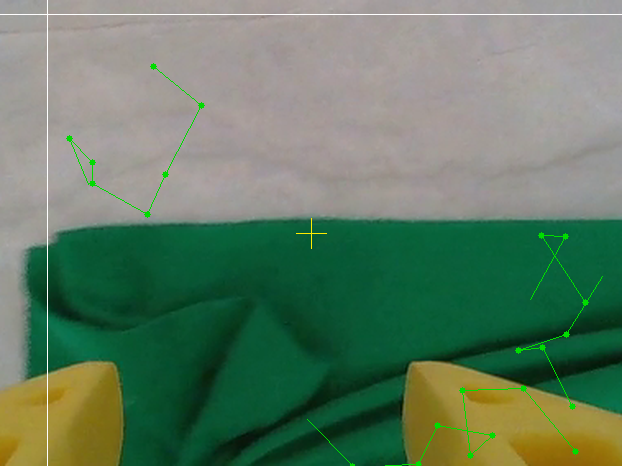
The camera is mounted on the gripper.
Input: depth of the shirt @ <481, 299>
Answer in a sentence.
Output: Measured from the camera, the shirt @ <481, 299> is 19.0 cm away.
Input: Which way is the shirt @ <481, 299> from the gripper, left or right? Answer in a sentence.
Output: Horizontally, the shirt @ <481, 299> is offset from the gripper to the right.
